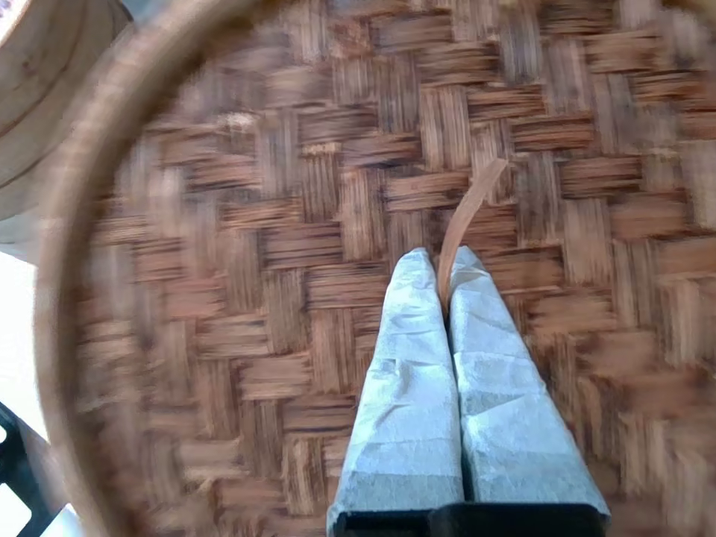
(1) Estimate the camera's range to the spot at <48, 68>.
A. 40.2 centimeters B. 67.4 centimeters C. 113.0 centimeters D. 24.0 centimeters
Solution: A. 40.2 centimeters
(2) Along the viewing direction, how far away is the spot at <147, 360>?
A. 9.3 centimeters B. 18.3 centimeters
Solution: B. 18.3 centimeters
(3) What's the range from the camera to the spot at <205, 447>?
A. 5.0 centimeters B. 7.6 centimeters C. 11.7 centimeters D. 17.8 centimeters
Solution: D. 17.8 centimeters
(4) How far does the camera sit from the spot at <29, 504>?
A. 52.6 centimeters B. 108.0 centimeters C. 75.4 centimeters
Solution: A. 52.6 centimeters
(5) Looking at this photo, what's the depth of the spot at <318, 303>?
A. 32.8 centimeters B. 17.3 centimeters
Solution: B. 17.3 centimeters
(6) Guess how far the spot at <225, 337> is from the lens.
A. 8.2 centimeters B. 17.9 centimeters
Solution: B. 17.9 centimeters
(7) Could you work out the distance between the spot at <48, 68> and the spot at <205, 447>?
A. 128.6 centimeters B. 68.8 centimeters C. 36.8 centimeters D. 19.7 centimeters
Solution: C. 36.8 centimeters
